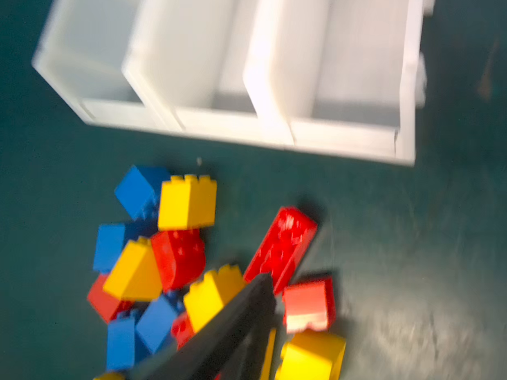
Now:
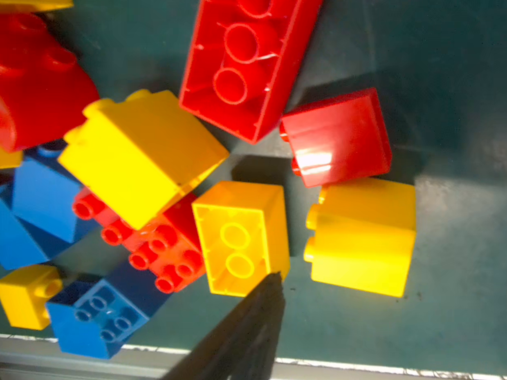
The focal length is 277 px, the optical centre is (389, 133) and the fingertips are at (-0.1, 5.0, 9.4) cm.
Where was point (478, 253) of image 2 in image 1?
out of view
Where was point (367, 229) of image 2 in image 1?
[309, 360]
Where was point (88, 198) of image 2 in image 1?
[182, 322]
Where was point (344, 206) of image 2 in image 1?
[303, 344]
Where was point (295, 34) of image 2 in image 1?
[298, 250]
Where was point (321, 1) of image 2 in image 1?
[313, 235]
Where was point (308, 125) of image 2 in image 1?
[295, 295]
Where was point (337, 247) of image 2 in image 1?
[291, 368]
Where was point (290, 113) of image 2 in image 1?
[288, 288]
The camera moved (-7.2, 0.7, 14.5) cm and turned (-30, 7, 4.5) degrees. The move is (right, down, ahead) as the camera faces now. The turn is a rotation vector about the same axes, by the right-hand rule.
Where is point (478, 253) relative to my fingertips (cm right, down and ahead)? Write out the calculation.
Same point in image 1: out of view, so can't triangulate
Estimated depth ≈ 14.4 cm
Right of the camera ≈ 4.6 cm
Down from the camera ≈ 5.9 cm
From the fingertips = (right, down, depth) - fingertips = (4.6, 5.9, 14.4) - (-0.1, 5.0, 9.4) = (4.7, 0.9, 5.0) cm
If I closed now, would that point be between the fingertips? no
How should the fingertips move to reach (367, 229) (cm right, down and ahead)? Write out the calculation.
Same point in image 1: (309, 360)
Lens distortion: small, but non-square pixels can throw off triangulation
Estimated depth ≈ 11.0 cm
Right of the camera ≈ -0.9 cm
Down from the camera ≈ 3.6 cm
From the fingertips = (right, down, depth) - fingertips = (-0.9, 3.6, 11.0) - (-0.1, 5.0, 9.4) = (-0.8, -1.4, 1.6) cm
If I closed now, would that point be between the fingertips? no
